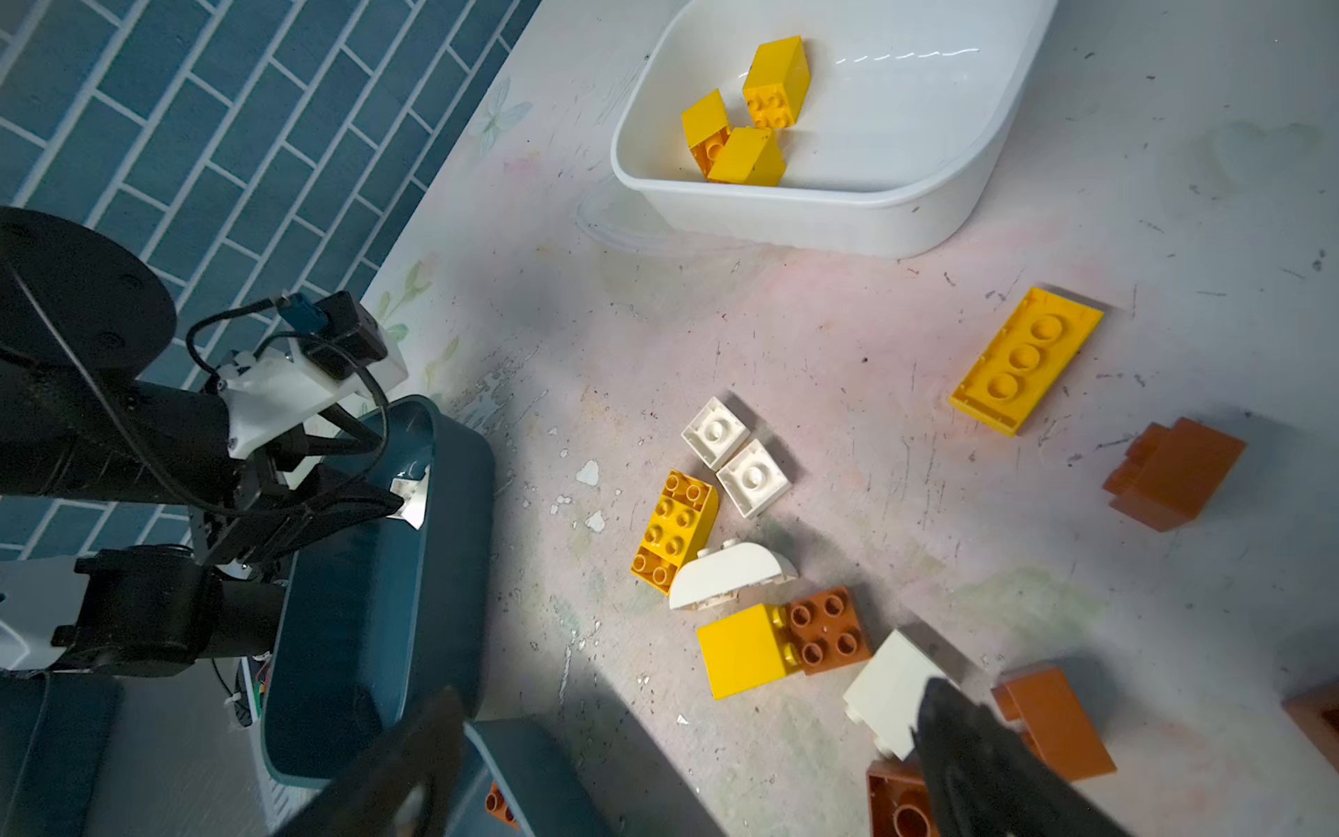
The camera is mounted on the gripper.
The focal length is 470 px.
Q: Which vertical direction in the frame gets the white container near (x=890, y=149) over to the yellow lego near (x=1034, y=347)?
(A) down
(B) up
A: (A) down
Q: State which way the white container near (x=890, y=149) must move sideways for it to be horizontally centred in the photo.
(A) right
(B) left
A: (B) left
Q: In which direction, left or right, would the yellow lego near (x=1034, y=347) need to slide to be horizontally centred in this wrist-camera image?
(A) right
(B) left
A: (B) left
